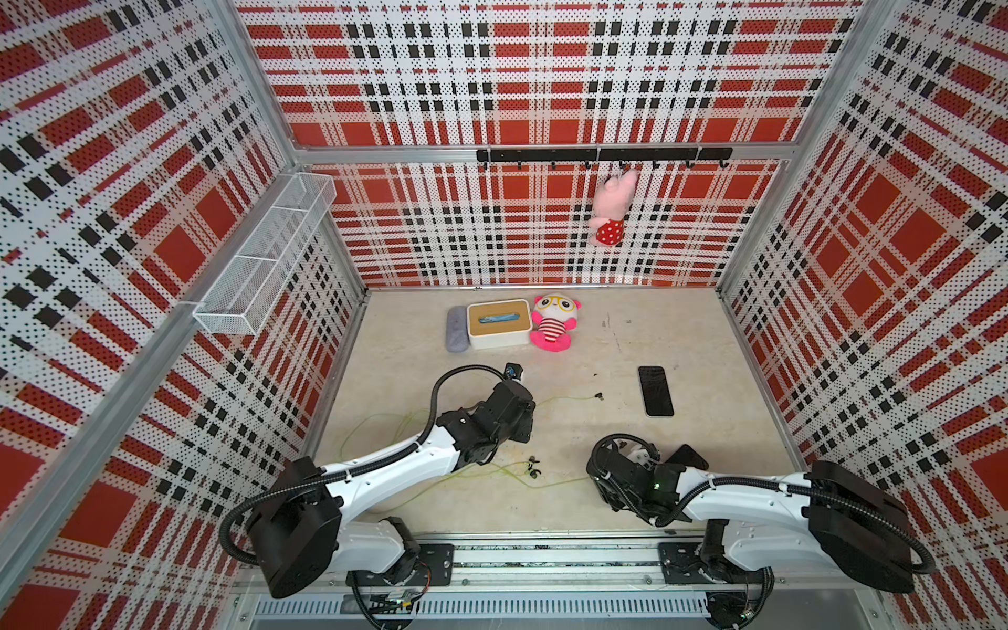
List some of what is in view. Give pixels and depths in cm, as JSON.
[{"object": "pink pig plush hanging", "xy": [613, 196], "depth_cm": 92.7}, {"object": "metal base rail", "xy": [454, 578], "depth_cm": 73.8}, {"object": "grey oval pad", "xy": [458, 340], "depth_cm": 106.8}, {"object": "black hook rail", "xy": [516, 156], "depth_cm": 90.1}, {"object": "white wire mesh basket", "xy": [240, 304], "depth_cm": 69.3}, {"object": "pink owl plush toy", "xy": [555, 315], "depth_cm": 108.1}]
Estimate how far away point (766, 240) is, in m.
1.07
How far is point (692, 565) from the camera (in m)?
0.74
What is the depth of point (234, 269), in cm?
69.9
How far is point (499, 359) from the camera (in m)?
1.07
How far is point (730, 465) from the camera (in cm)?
88.5
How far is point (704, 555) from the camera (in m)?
0.66
